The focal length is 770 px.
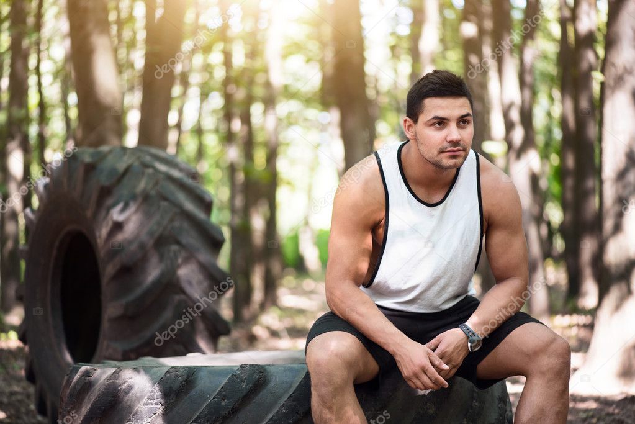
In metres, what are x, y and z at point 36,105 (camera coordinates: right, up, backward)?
(-4.94, 1.87, -13.64)

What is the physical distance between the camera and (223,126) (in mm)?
22172

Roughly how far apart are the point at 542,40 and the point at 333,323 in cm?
2024

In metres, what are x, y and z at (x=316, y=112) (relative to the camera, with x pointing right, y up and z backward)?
(-0.02, 3.51, -27.34)

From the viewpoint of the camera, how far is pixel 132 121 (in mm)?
16156

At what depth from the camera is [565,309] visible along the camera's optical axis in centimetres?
1309

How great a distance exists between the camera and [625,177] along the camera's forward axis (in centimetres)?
660

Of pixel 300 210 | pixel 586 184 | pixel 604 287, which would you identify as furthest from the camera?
pixel 300 210

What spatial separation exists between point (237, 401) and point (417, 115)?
59.9 inches

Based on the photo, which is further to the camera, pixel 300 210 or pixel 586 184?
pixel 300 210

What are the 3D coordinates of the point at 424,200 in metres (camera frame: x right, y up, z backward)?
(0.50, 0.05, -3.59)

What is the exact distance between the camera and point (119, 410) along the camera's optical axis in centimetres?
340

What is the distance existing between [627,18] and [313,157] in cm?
2992

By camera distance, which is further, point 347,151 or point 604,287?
point 347,151

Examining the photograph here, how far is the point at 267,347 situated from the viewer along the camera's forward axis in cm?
1094

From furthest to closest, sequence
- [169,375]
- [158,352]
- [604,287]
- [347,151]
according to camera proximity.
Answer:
[347,151] → [604,287] → [158,352] → [169,375]

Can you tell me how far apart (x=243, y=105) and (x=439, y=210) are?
10.8 meters

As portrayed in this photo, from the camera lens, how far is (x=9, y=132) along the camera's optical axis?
511 inches

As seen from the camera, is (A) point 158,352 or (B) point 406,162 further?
(A) point 158,352

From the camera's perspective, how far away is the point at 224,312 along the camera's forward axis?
1722cm

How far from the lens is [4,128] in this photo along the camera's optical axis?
12.8 m

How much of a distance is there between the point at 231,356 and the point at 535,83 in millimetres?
19742

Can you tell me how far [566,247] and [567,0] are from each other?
4635 mm
